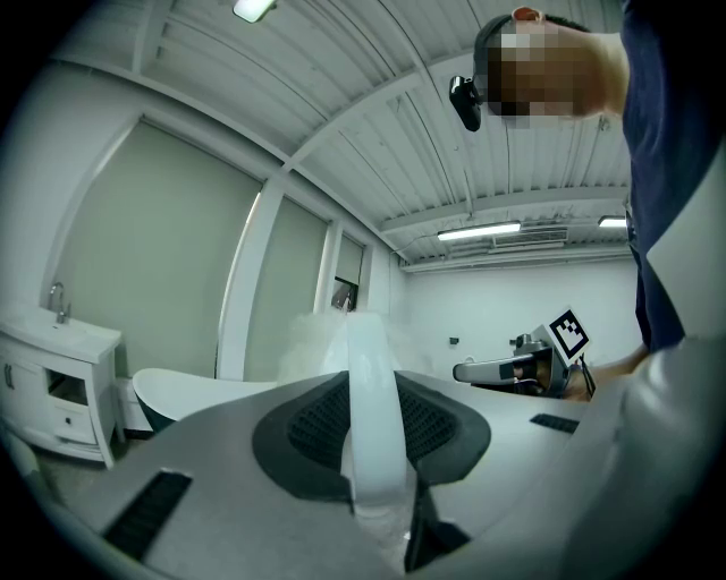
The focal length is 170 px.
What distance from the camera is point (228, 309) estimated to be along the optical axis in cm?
117.4

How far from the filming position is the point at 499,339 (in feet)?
8.54

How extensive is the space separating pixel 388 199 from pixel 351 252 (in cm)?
97.2

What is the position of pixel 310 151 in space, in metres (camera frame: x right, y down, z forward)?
(-0.515, -1.313, 1.305)

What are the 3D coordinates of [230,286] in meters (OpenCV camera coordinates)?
(-1.131, -0.041, 1.231)

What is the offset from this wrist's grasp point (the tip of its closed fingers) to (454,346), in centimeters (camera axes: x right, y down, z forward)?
(172.1, 102.2, 292.6)

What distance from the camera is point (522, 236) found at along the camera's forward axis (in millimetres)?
2136

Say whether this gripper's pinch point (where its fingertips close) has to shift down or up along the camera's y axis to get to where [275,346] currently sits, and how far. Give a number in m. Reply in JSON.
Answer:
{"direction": "down", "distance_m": 0.524}

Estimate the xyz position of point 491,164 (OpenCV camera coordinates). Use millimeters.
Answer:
(1326, -1328, 1313)

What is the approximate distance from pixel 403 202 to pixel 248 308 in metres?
2.24

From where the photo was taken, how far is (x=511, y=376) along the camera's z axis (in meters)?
0.16

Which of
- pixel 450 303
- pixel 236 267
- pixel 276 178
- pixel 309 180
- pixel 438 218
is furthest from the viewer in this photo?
pixel 450 303

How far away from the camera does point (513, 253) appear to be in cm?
238.4

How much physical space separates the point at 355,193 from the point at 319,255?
3.173 feet

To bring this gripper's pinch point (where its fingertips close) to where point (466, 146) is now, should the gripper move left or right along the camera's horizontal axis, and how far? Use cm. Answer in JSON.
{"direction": "right", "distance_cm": 96.4}

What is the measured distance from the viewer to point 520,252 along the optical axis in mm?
2319

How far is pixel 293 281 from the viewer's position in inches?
72.37

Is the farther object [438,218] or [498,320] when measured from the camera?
[498,320]

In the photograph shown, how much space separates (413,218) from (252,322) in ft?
7.96

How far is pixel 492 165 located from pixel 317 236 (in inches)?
87.13

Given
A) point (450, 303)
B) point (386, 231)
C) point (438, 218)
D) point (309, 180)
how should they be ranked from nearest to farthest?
point (309, 180) → point (438, 218) → point (386, 231) → point (450, 303)

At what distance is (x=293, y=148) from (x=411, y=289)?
333.6 centimetres

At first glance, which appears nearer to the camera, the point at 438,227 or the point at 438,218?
the point at 438,218

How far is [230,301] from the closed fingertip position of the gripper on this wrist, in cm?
154.7

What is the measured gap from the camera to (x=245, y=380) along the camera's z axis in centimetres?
133.3

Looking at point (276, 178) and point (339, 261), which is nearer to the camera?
point (276, 178)

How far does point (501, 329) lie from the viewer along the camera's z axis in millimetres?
2621
